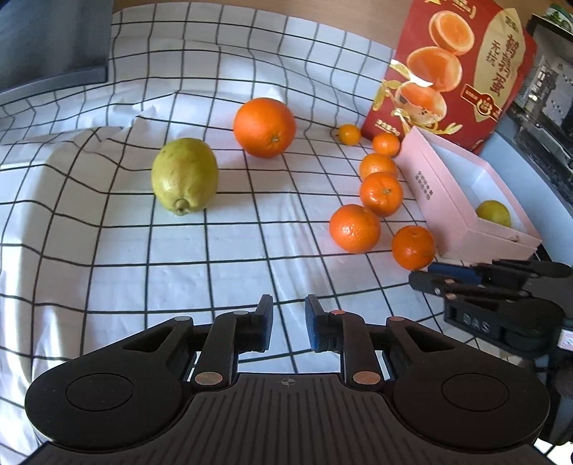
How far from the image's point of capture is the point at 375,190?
0.843 feet

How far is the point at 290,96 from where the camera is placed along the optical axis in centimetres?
32.3

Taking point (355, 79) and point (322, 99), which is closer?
point (322, 99)

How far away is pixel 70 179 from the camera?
0.18m

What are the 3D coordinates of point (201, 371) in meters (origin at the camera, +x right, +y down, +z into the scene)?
(-0.023, 0.036, 0.063)

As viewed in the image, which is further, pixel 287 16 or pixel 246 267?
pixel 287 16

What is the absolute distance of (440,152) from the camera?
0.37 metres

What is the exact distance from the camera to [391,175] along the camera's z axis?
26.4cm

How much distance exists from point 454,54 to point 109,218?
1.565ft

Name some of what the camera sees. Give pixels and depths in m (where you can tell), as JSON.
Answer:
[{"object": "loose lemon", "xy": [184, 176], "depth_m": 0.182}, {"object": "tangerine", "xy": [355, 228], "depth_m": 0.212}, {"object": "dark screen", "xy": [54, 39]}, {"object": "cloth", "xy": [107, 268], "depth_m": 0.167}]

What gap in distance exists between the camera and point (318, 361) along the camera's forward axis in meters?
0.17

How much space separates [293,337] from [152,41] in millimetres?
357

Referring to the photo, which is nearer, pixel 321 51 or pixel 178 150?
pixel 178 150

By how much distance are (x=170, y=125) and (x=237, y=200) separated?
137 mm

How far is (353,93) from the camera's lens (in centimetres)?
39.9

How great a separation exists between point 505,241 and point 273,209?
0.951 ft

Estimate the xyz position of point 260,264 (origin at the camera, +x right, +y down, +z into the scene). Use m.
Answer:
(-0.020, 0.023, 0.207)

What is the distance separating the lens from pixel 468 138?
366 millimetres
